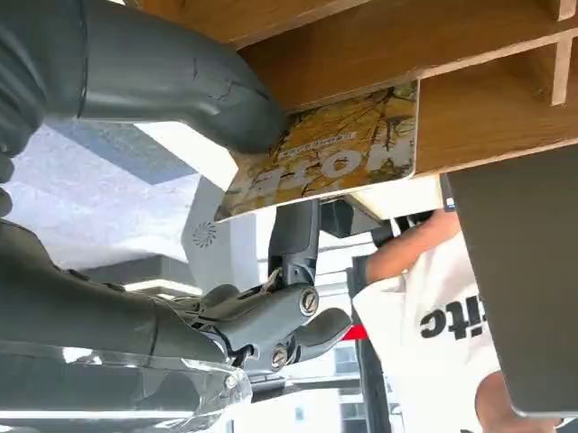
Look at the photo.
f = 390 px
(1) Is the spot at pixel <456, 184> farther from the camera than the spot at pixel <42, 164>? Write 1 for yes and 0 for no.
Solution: 0
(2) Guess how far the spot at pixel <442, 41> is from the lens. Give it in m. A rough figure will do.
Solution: 0.11 meters
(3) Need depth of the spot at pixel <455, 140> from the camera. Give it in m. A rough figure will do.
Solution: 0.13 meters
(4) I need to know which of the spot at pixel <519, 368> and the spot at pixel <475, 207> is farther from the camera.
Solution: the spot at pixel <475, 207>
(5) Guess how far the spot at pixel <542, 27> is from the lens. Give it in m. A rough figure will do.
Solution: 0.10 meters
